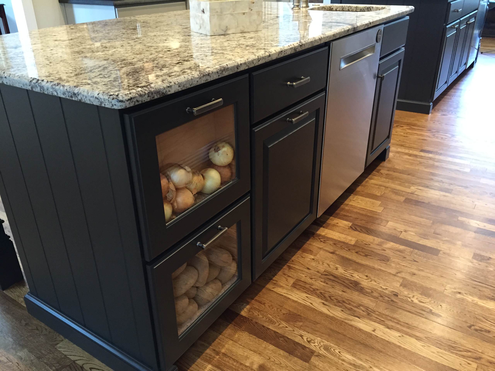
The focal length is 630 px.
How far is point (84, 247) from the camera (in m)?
1.740
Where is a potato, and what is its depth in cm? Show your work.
Location: (184, 281)
Opposite edges: (173, 297), (194, 267)
Span in pixels = √((194 - 173)² + (297 - 267)²) = 37 px
Physical span ≈ 10.2 cm
Distance = focal length × physical span / span in pixels = 630 × 10.2 / 37 = 173.7 cm
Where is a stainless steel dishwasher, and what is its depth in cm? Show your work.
Location: (349, 111)
Opposite edges: (319, 215), (362, 31)
Span in pixels = √((362 - 319)² + (215 - 31)²) = 189 px
Physical span ≈ 74.5 cm
Distance = focal length × physical span / span in pixels = 630 × 74.5 / 189 = 248.3 cm
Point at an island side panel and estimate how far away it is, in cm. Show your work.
Location: (102, 219)
Opposite edges: (78, 102), (130, 353)
Span in pixels = √((130 - 78)² + (353 - 102)²) = 256 px
Physical span ≈ 67.1 cm
Distance = focal length × physical span / span in pixels = 630 × 67.1 / 256 = 165.1 cm
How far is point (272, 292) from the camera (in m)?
2.207
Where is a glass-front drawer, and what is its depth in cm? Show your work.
Location: (188, 161)
Opposite edges: (145, 257), (230, 80)
Span in pixels = √((230 - 145)² + (257 - 80)²) = 196 px
Physical span ≈ 52.2 cm
Distance = focal length × physical span / span in pixels = 630 × 52.2 / 196 = 167.8 cm
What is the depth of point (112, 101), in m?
1.438
